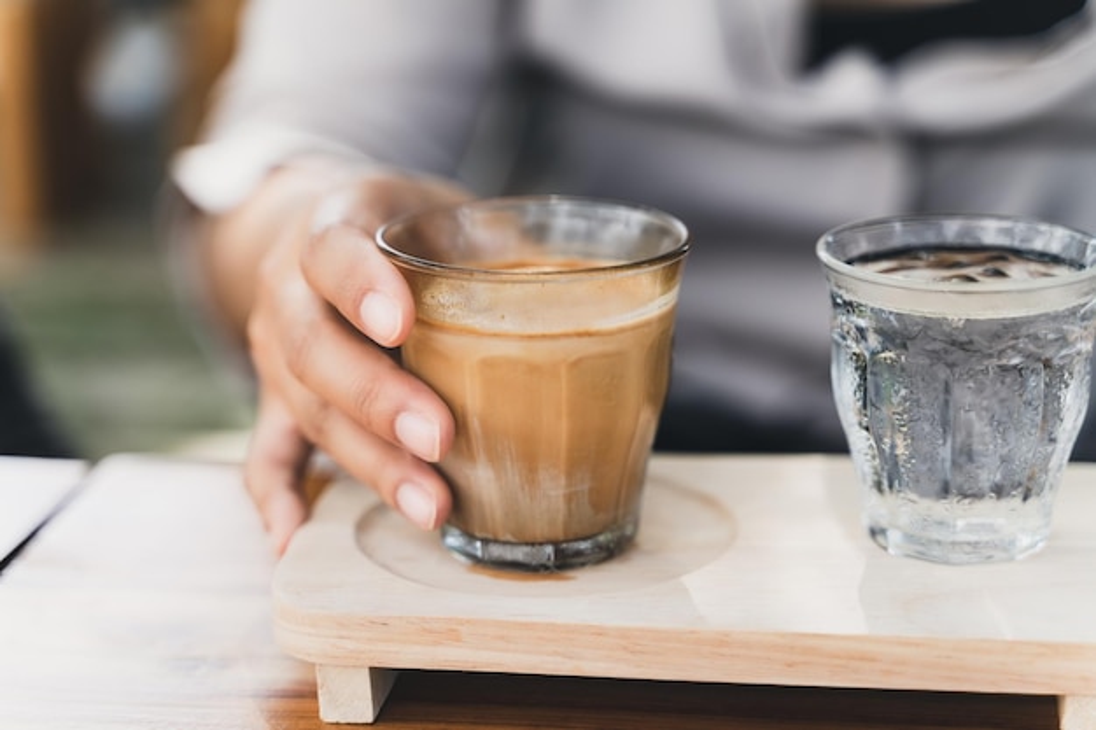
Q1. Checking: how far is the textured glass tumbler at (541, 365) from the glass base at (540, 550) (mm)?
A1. About 51 millimeters, straight-line.

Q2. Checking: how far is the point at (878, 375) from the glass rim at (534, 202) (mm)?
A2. About 110 millimeters, straight-line.

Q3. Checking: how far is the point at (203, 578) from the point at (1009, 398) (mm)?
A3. About 215 millimeters, straight-line.

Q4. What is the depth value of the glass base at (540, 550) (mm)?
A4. 545 millimeters from the camera.

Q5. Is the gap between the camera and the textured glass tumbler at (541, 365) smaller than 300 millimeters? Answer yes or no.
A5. no

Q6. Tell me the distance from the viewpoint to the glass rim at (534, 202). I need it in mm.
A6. That's 587 millimeters.

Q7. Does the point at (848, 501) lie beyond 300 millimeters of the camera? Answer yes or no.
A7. yes

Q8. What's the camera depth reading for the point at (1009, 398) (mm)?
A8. About 525 millimeters from the camera.

